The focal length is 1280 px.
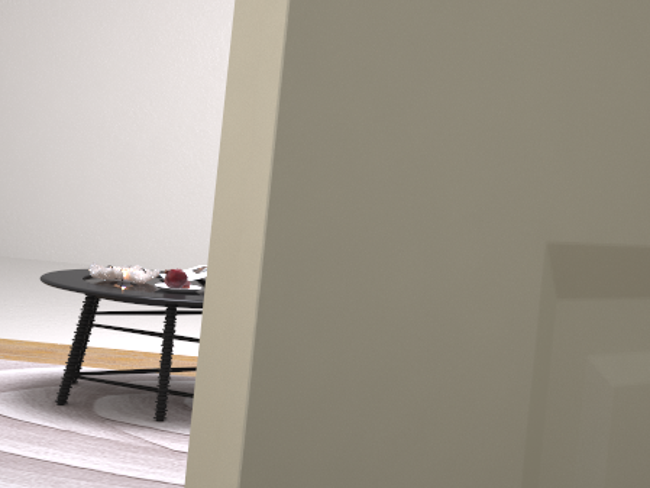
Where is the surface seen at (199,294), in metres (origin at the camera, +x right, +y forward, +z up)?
(-0.45, 4.78, -0.18)

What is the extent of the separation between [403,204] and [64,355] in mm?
5631

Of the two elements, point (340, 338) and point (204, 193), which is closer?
point (340, 338)

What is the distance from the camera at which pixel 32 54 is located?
32.4 ft

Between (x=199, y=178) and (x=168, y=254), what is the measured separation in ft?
1.97

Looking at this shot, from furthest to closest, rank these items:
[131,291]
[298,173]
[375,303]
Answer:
[131,291], [375,303], [298,173]

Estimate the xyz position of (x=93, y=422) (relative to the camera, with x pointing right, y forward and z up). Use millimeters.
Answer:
(-762, 4536, -591)

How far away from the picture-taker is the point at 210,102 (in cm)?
975

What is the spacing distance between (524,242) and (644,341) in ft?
0.30

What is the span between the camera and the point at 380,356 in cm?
37

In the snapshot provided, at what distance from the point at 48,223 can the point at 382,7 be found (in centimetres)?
979

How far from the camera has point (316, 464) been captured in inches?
14.1

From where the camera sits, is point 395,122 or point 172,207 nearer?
point 395,122

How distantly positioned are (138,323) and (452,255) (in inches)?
267

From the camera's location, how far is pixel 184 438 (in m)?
4.39

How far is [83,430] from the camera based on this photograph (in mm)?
4397

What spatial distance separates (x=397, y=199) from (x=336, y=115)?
3cm

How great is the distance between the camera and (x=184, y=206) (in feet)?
32.2

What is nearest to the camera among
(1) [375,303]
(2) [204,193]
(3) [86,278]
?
(1) [375,303]

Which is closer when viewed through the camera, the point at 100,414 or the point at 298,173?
the point at 298,173

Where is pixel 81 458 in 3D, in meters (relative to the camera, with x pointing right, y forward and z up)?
(-0.71, 4.03, -0.63)

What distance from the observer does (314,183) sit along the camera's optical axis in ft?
1.13

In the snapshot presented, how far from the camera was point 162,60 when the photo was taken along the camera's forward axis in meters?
9.77
